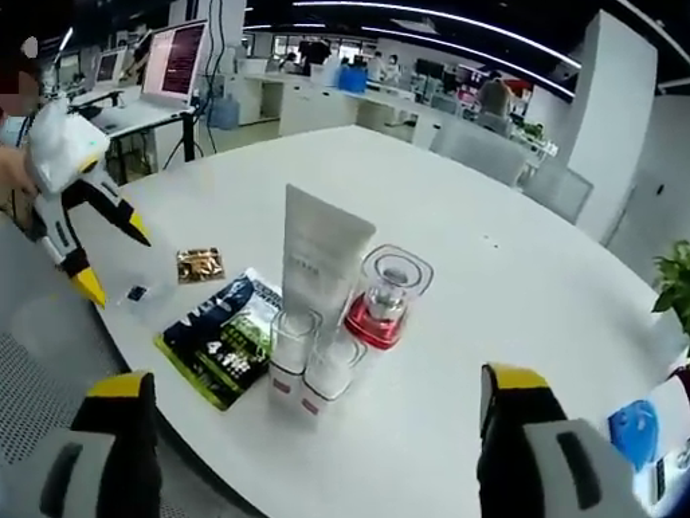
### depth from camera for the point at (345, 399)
25.1 cm

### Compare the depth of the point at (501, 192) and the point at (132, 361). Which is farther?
the point at (501, 192)

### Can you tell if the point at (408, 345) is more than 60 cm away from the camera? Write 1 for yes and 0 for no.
0

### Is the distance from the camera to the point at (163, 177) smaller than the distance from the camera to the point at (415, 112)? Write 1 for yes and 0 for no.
1

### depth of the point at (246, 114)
323.4 cm

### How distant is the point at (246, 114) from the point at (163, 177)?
333.8 cm

